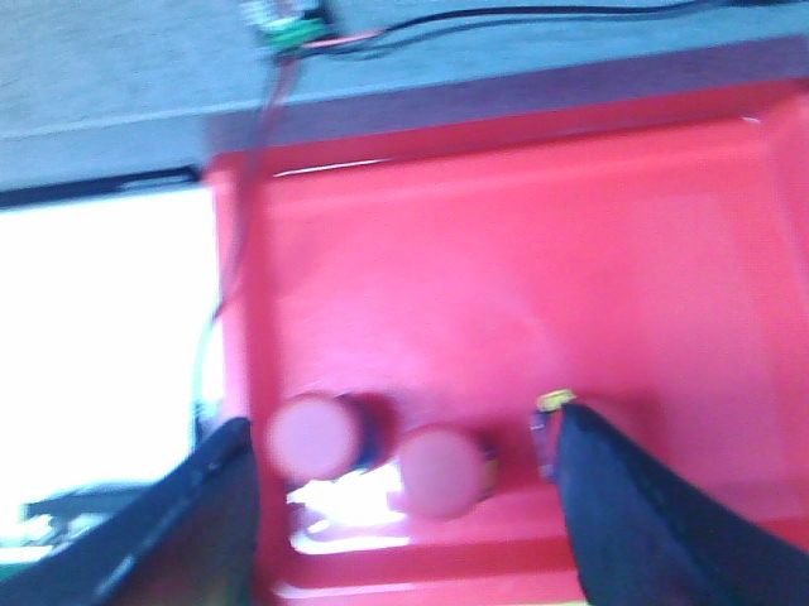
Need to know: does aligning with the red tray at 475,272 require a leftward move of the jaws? no
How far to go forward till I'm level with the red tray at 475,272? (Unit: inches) 9.0 inches forward.
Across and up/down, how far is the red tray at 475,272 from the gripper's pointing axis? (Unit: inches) 1.5 inches right and 1.6 inches down.
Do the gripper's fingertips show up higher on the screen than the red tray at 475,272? No.
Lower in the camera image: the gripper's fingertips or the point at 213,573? The point at 213,573.
